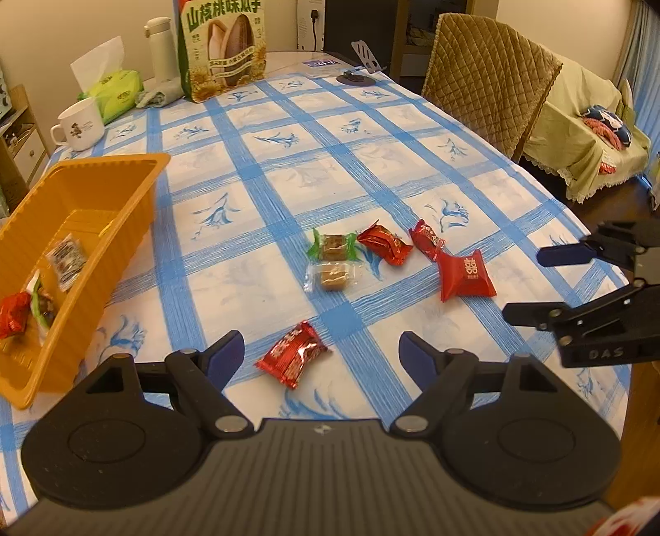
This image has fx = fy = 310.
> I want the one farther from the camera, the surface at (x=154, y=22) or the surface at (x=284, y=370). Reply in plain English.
That's the surface at (x=154, y=22).
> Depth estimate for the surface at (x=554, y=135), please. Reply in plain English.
It's 132.3 cm away.
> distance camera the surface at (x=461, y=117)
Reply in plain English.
I'd say 84.4 cm.
